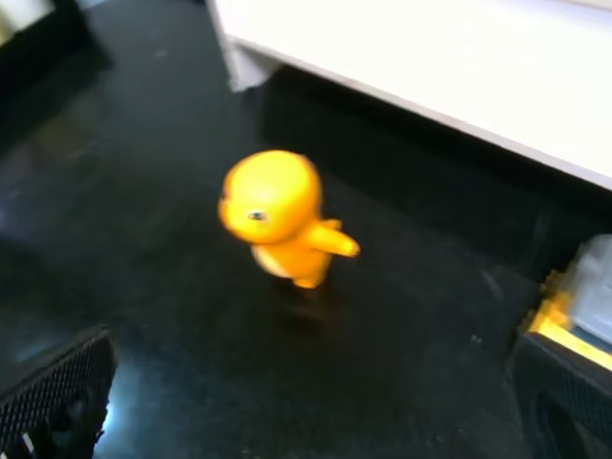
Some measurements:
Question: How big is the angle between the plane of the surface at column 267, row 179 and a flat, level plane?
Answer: 8 degrees

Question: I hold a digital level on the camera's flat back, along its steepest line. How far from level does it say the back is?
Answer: 35 degrees

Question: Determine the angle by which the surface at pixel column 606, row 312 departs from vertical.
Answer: 77 degrees

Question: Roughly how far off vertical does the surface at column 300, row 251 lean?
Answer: 1 degree

